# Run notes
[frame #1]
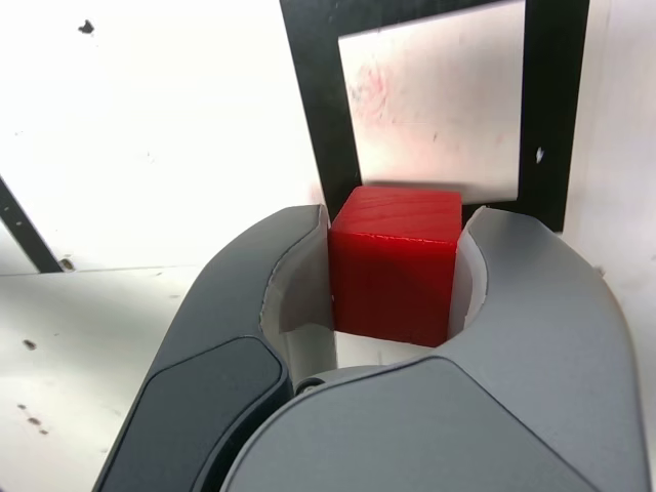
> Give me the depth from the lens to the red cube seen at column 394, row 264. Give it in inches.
Along the camera's viewing axis, the red cube seen at column 394, row 264 is 4.7 inches out.
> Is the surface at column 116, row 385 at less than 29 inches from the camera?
yes
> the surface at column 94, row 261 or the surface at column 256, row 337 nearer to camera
The nearer to the camera, of the surface at column 94, row 261 and the surface at column 256, row 337, is the surface at column 256, row 337.
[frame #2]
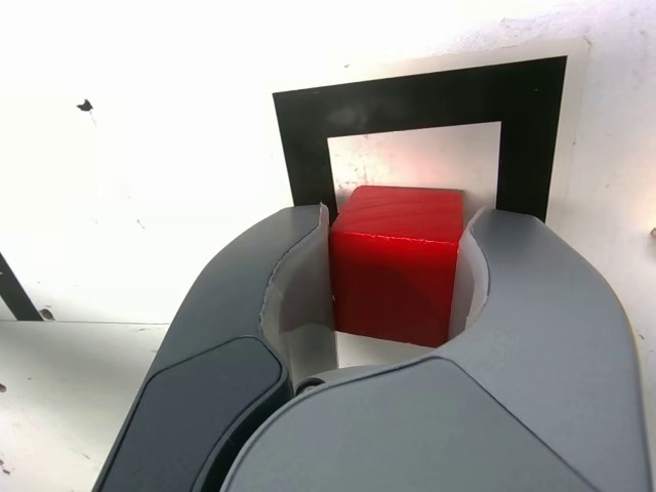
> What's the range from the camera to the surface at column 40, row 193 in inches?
In this image, the depth of the surface at column 40, row 193 is roughly 7.4 inches.
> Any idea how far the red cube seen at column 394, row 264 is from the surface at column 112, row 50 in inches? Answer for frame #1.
As the crow flies, the red cube seen at column 394, row 264 to the surface at column 112, row 50 is 5.6 inches.
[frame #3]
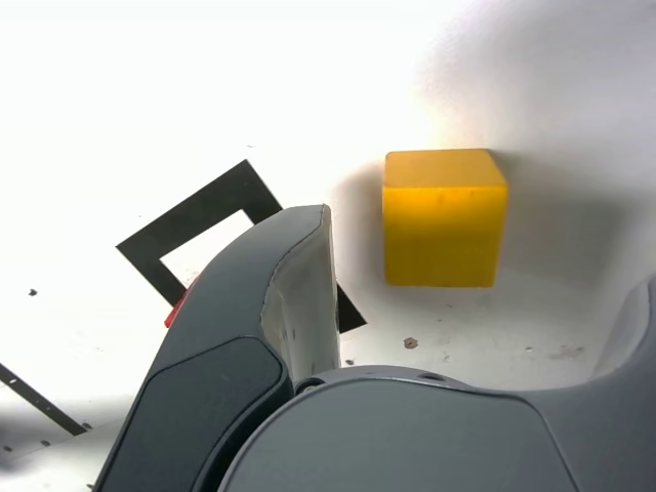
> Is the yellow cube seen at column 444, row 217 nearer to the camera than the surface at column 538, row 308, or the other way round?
In the depth comparison of the surface at column 538, row 308 and the yellow cube seen at column 444, row 217, the closer one is the yellow cube seen at column 444, row 217.
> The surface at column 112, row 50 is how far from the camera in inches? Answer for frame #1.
The depth of the surface at column 112, row 50 is 6.3 inches.
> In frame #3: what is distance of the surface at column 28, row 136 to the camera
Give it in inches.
The distance between the lens and the surface at column 28, row 136 is 7.6 inches.
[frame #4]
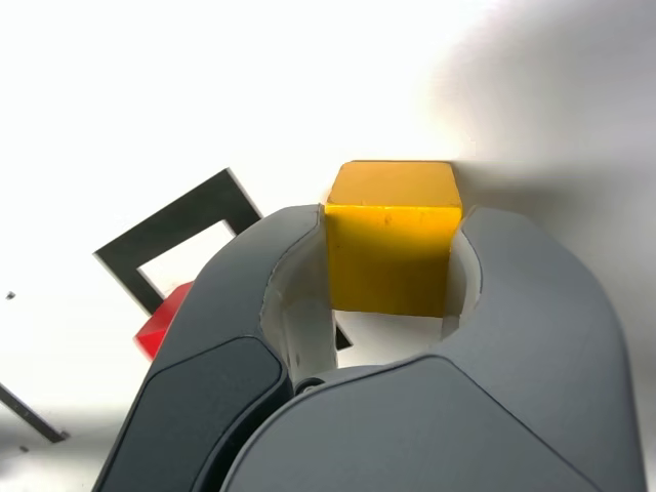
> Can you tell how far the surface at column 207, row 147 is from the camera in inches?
Along the camera's viewing axis, the surface at column 207, row 147 is 6.6 inches out.
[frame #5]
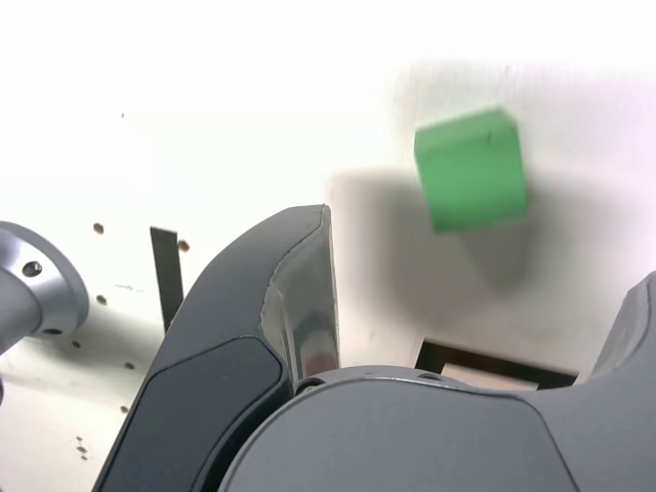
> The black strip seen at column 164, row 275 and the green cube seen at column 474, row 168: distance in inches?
Taking depth into account, the black strip seen at column 164, row 275 and the green cube seen at column 474, row 168 are 8.6 inches apart.
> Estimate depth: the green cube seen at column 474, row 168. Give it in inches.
Looking through the camera, the green cube seen at column 474, row 168 is about 6.4 inches away.
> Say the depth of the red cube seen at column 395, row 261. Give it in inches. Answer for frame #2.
Relative to the camera, the red cube seen at column 395, row 261 sits at a depth of 4.7 inches.
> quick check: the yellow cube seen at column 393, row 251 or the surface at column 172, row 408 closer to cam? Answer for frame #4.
Of the surface at column 172, row 408 and the yellow cube seen at column 393, row 251, the one nearer the lens is the surface at column 172, row 408.
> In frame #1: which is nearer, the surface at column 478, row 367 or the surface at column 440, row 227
The surface at column 478, row 367 and the surface at column 440, row 227 differ in depth, and the closer of them is the surface at column 478, row 367.
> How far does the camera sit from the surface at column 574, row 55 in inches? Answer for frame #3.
The surface at column 574, row 55 is at a depth of 5.5 inches.
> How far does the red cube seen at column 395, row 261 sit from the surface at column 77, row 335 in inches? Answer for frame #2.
The distance of the surface at column 77, row 335 from the red cube seen at column 395, row 261 is about 8.4 inches.
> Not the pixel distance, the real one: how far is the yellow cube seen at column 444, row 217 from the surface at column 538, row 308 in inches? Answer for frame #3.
The distance of the yellow cube seen at column 444, row 217 from the surface at column 538, row 308 is about 3.8 inches.
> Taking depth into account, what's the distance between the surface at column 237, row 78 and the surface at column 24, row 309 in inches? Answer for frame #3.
Going straight from the surface at column 237, row 78 to the surface at column 24, row 309 covers 8.6 inches.
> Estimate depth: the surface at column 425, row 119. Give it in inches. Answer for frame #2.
The surface at column 425, row 119 sits 5.6 inches from the camera.
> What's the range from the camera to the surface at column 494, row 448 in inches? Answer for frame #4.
Looking through the camera, the surface at column 494, row 448 is about 2.0 inches away.
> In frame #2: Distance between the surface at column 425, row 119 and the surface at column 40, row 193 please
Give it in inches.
Straight-line distance, the surface at column 425, row 119 to the surface at column 40, row 193: 7.0 inches.
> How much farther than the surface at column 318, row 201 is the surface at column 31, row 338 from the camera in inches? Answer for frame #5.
The surface at column 31, row 338 is more remote from the camera than the surface at column 318, row 201 by 5.0 inches.
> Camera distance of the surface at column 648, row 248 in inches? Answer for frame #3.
Measured from the camera, the surface at column 648, row 248 is 6.7 inches away.
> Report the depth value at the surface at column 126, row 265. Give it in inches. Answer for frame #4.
From where the picture was taken, the surface at column 126, row 265 is about 8.3 inches away.
